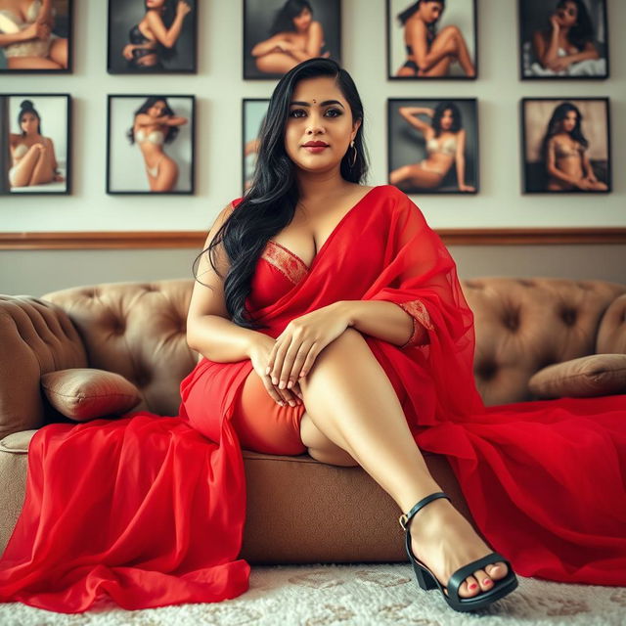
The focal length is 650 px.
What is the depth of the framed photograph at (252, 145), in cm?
263.9
